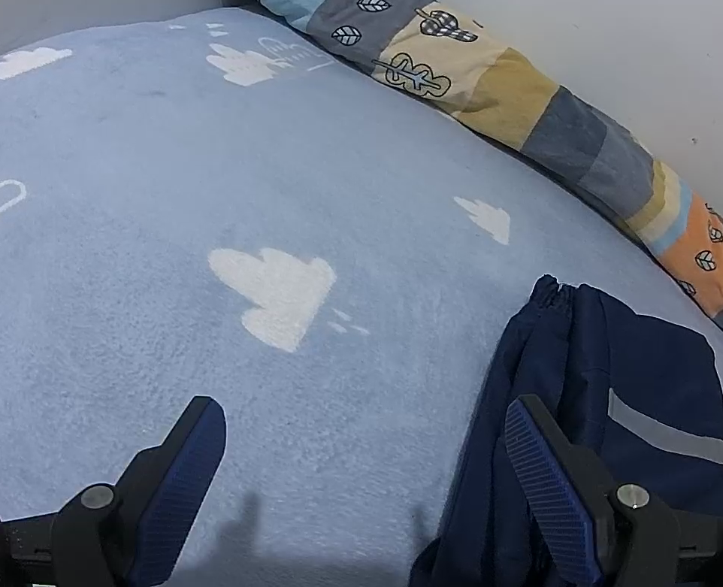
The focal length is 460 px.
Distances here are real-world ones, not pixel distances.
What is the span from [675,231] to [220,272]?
0.696 metres

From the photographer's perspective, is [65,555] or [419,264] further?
[419,264]

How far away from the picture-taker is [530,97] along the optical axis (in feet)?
2.094

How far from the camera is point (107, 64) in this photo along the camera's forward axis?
0.402 meters

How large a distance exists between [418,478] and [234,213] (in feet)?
0.751

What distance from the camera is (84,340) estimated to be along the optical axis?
0.712 feet

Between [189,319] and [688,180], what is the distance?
4.262 feet

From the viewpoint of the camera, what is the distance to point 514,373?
0.987 ft

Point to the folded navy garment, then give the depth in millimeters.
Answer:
(636, 390), 292 millimeters

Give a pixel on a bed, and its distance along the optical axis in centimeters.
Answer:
(88,149), 31.0 centimeters

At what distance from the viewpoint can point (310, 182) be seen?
16.16 inches

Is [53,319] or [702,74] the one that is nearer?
[53,319]

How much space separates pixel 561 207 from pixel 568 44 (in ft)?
2.063

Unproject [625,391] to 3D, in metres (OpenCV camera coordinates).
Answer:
(0.189, 0.072, 0.288)

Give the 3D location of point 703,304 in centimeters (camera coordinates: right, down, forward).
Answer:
(59.4, 2.5, 64.5)

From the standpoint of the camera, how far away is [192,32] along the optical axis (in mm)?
544

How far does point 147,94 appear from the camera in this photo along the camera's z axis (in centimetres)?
39.6

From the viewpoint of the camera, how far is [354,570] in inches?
7.79

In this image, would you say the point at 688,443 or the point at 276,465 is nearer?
the point at 276,465
